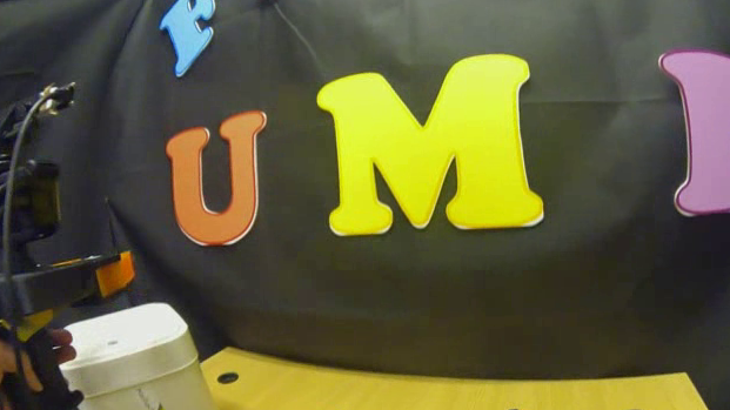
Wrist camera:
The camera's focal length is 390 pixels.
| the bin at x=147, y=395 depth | 12.8 inches |
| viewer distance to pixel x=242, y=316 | 31.1 inches |
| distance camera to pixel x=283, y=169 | 28.0 inches |
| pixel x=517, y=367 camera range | 22.8 inches |
